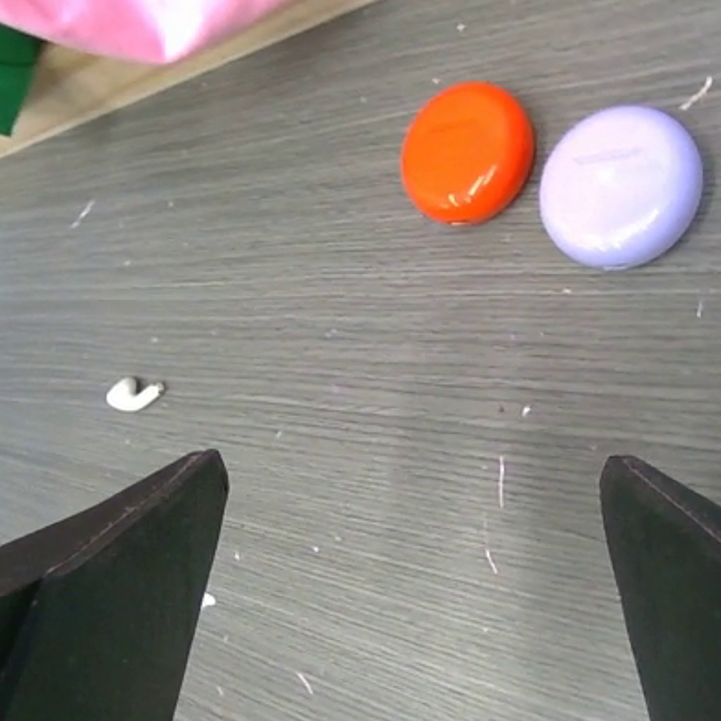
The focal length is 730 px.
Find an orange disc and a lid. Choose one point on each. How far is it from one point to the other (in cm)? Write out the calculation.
Orange disc: at (469, 140), depth ≈ 24.2 cm
Lid: at (624, 173), depth ≈ 20.9 cm
Gap in the image plane ≈ 4.7 cm
Depth gap = 24.2 - 20.9 = 3.3 cm
Total distance = √(gap in the image plane² + depth gap²) = √(4.7² + 3.3²) = 5.7 cm
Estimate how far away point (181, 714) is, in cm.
31.1
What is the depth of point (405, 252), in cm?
27.7
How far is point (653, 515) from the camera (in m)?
0.12
